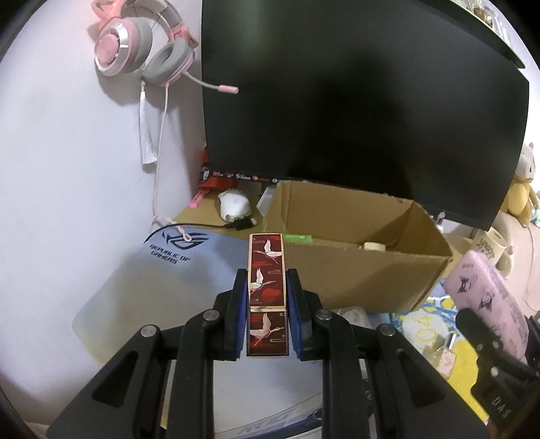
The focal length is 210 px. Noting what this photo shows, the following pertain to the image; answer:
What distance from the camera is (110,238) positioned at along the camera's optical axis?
11.19 inches

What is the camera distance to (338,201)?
0.312 metres

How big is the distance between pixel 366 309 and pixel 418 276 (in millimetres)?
77

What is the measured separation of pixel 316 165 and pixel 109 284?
1.228 feet

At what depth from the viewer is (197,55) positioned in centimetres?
26.4

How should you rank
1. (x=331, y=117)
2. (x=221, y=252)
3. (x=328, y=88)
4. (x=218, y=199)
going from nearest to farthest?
(x=328, y=88), (x=331, y=117), (x=221, y=252), (x=218, y=199)

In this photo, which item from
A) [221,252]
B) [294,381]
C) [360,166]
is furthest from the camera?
[221,252]

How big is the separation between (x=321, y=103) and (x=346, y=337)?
28.1cm

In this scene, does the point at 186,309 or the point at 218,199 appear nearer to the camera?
the point at 186,309

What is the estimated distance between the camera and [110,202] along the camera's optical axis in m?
0.278

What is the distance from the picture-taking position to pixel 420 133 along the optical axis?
0.736ft

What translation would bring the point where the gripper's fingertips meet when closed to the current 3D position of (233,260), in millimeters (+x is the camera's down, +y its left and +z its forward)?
(25, 52, 183)

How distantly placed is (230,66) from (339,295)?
340 millimetres

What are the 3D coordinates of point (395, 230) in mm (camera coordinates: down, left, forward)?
(16, -226, 317)

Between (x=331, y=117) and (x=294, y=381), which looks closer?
(x=294, y=381)

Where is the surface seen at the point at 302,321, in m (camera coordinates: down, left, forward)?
(0.038, -0.013, 0.072)

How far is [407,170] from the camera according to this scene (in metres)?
0.265

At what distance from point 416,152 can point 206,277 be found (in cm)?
36.6

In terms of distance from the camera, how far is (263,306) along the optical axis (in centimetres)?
9.8

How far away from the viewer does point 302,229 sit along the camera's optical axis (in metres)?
0.357

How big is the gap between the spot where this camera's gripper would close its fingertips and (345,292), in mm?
121

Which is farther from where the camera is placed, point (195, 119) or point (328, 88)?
point (195, 119)

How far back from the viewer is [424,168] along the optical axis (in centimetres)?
25.1

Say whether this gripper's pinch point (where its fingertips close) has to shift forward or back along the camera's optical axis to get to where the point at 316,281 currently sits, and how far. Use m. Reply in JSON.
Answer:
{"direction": "forward", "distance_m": 0.075}

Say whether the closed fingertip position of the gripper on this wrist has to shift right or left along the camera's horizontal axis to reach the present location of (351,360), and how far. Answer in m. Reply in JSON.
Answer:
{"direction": "right", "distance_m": 0.026}

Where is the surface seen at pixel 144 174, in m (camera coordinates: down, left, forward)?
(-0.091, 0.235, 0.342)

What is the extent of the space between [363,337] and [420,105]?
306 millimetres
